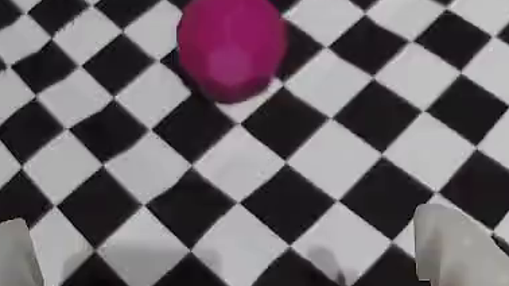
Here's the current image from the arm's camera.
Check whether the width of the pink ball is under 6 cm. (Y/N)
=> Y.
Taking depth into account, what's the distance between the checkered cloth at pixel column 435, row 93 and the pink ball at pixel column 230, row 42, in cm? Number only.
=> 6.7
